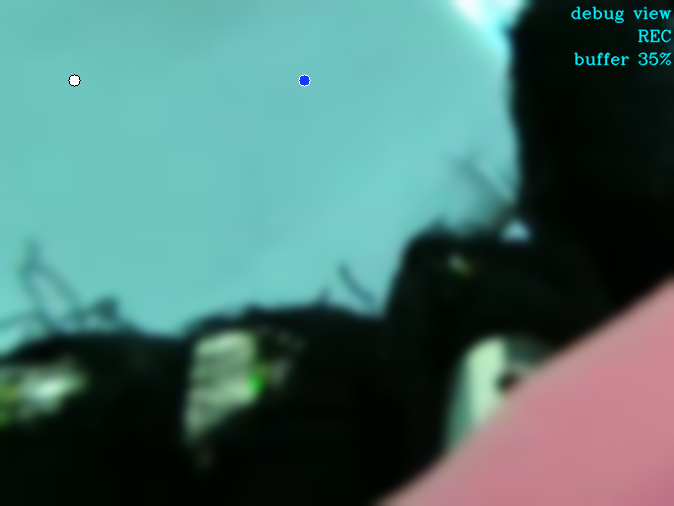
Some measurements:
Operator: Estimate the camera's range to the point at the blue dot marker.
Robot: about 21.1 cm
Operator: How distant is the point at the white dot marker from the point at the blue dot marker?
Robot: about 5.3 cm
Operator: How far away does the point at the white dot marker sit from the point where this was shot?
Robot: about 19.7 cm
